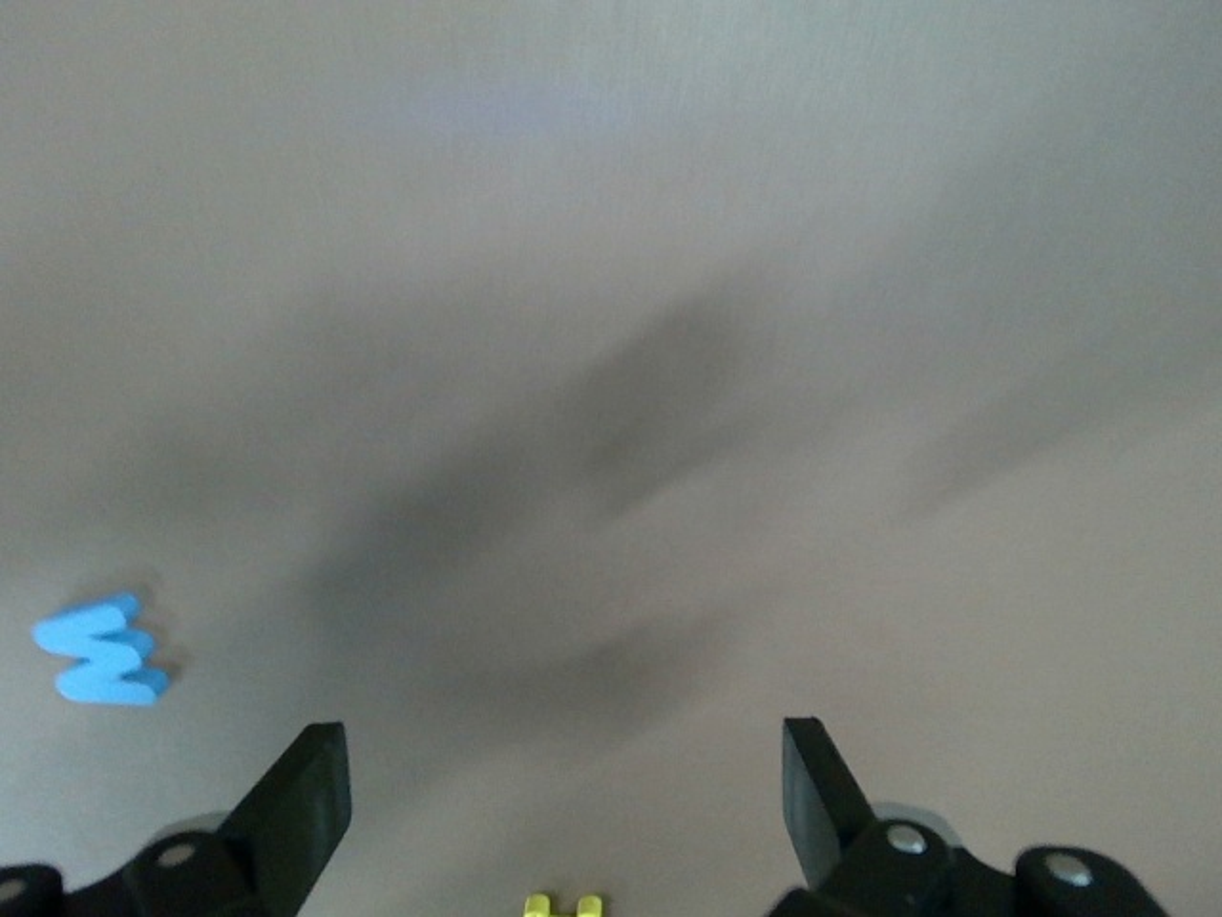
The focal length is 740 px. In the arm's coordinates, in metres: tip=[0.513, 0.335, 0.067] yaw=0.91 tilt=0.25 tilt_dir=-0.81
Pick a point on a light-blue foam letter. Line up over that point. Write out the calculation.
Light-blue foam letter: at (90, 631)
Going straight down, the gripper lands at: (586, 570)
Gap right in the image ≈ -0.157 m
Gap up in the image ≈ -0.016 m
Image right, in the arm's axes = (cos(yaw), sin(yaw)) = (cos(0.91), sin(0.91)) = (0.614, 0.790)
Image up, in the arm's axes = (-sin(yaw), cos(yaw)) = (-0.790, 0.614)
Move = gap right × image right + gap up × image up = -0.157 × (0.614, 0.790) + (-0.016) × (-0.790, 0.614) = (-0.084, -0.134) m
Target = tip + move = (0.513, 0.335) + (-0.084, -0.134) = (0.429, 0.201) m
Length of the move = √((-0.084)² + (-0.134)²) = 0.158 m
Lined up before moving (within 0.02 m)? 0.158 ≥ 0.02, so no
